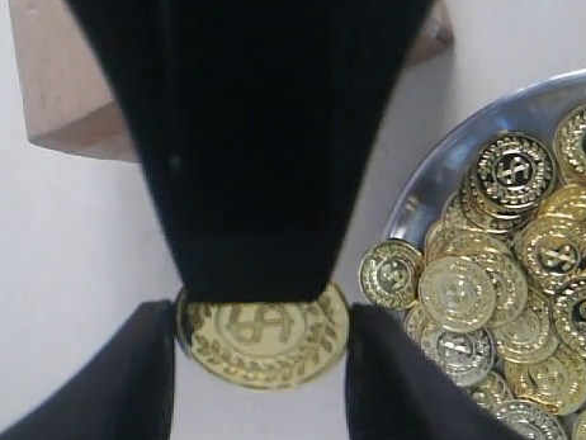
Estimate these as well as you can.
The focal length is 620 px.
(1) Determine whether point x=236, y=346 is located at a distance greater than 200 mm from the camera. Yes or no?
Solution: No
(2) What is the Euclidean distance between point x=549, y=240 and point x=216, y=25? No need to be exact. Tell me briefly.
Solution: Point x=549, y=240 and point x=216, y=25 sit about 243 mm from each other.
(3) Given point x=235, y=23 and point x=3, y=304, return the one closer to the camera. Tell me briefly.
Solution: Depth-wise, of point x=235, y=23 and point x=3, y=304, the nearer is point x=235, y=23.
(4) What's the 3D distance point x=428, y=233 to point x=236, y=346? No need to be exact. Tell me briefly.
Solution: Going straight from point x=428, y=233 to point x=236, y=346 covers 202 mm.
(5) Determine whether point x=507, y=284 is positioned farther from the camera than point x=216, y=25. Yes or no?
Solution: Yes
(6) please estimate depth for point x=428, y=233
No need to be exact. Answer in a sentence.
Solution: As far as I can tell, point x=428, y=233 is 301 mm from the camera.
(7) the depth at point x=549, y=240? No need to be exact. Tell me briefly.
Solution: The distance between the lens and point x=549, y=240 is 278 mm.
